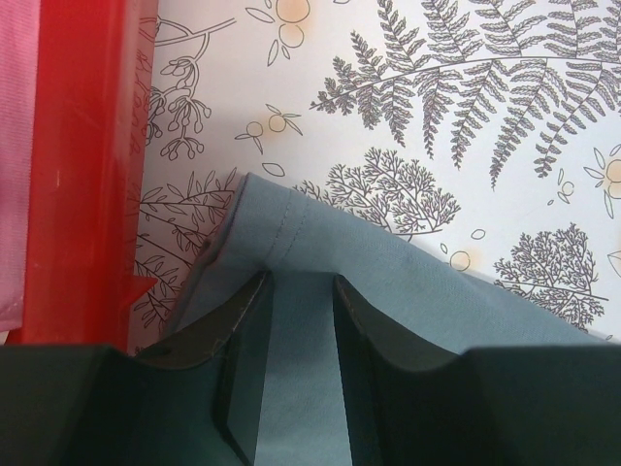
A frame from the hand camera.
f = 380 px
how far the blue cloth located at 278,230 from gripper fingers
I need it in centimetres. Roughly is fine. 2 centimetres
